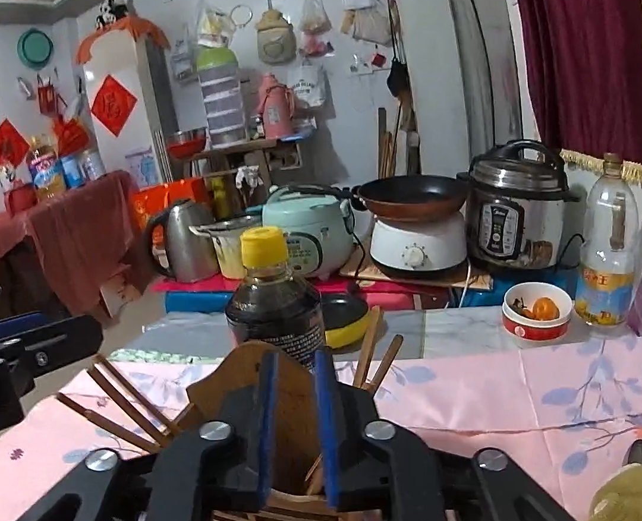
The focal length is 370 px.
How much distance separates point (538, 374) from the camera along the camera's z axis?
0.407 metres

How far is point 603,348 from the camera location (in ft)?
1.293

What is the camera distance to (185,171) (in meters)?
2.196

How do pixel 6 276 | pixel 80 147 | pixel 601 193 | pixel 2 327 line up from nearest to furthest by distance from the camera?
pixel 2 327, pixel 601 193, pixel 6 276, pixel 80 147

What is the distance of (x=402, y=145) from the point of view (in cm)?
210.3

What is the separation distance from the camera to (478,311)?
0.630 m

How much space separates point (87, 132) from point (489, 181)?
9.164ft

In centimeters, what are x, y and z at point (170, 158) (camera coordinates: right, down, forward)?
(-99.3, -68.4, 222.7)

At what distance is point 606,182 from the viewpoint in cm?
43.8

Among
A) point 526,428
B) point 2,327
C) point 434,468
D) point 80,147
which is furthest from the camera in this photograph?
point 80,147

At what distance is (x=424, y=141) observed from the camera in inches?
77.99

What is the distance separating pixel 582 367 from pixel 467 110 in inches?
71.56

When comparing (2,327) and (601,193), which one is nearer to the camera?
(2,327)

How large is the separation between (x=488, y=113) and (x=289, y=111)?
113.1 cm

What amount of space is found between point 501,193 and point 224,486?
0.762 meters

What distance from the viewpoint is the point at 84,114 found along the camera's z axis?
2270mm

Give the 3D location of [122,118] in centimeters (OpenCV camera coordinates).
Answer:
(-129.2, -94.9, 202.7)

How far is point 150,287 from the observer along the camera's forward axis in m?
2.106

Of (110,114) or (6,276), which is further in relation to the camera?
(110,114)

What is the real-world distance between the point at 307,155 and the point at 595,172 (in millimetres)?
1709

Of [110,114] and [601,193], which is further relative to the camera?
[110,114]

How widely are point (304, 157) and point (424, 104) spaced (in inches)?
30.36

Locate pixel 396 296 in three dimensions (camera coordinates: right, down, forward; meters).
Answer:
(0.162, 0.077, 0.773)
